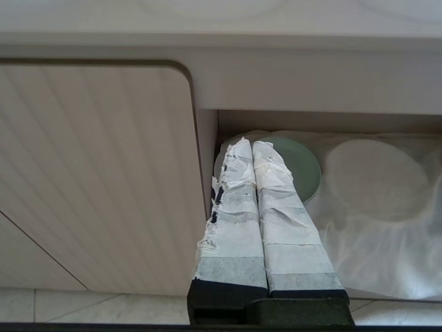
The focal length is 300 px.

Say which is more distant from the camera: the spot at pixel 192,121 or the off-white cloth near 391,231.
the off-white cloth near 391,231
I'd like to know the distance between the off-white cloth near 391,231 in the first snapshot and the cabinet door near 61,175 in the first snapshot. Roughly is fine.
approx. 627mm
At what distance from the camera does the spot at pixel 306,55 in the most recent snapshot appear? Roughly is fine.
approx. 288mm
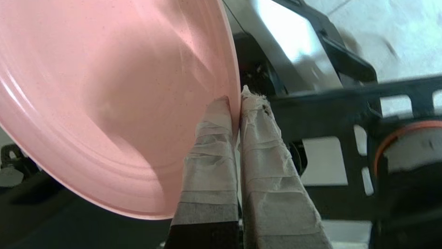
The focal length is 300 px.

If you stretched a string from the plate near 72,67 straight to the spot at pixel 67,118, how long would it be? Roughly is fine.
approx. 39mm
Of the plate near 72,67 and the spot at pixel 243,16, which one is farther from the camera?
the spot at pixel 243,16
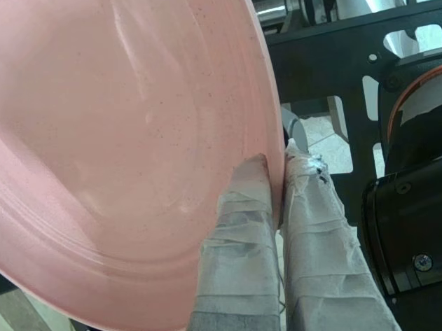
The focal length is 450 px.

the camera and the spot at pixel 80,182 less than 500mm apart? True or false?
true
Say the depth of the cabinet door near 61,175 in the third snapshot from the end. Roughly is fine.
approx. 456mm
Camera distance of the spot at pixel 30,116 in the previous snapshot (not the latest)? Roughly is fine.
approx. 211mm
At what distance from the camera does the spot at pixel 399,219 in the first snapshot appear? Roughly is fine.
approx. 609mm
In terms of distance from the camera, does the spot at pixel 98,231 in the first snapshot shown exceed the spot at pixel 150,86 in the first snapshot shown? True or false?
true
